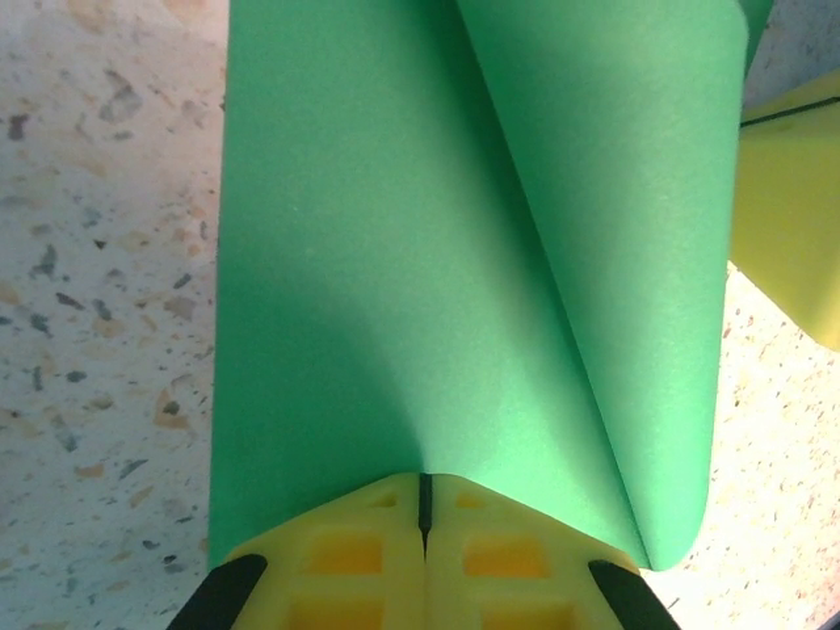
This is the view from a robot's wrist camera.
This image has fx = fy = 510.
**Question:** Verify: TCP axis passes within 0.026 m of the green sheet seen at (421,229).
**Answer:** no

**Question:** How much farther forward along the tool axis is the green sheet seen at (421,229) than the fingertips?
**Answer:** 0.8 cm forward.

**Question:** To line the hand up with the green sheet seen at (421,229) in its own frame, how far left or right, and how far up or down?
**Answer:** 0.1 cm left / 4.9 cm up.

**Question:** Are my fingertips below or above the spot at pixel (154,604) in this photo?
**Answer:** Above.

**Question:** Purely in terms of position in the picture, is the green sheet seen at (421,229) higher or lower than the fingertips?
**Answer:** Higher.

